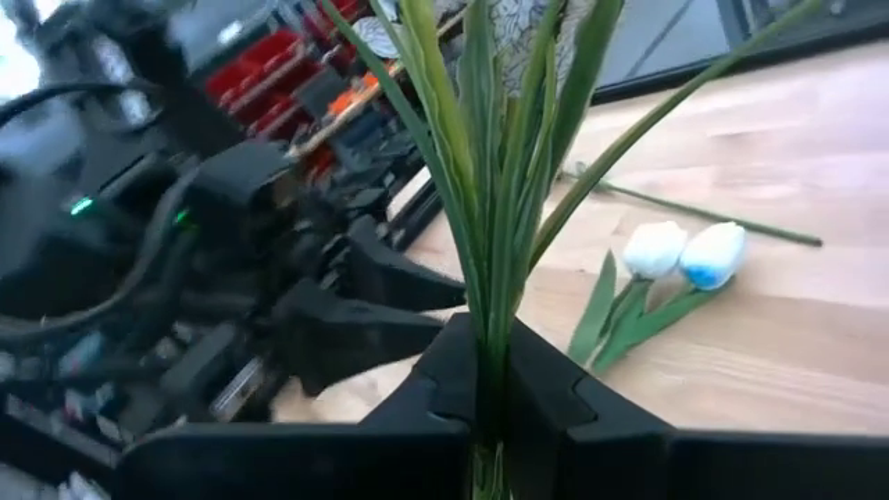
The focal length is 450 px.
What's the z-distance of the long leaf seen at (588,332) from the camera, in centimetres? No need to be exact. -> Close to 32 cm.
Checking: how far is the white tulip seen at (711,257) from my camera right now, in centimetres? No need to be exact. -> Looks like 29 cm.
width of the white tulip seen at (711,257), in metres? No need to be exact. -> Something like 0.05 m.
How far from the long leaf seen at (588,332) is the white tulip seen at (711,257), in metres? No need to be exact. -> About 0.10 m.
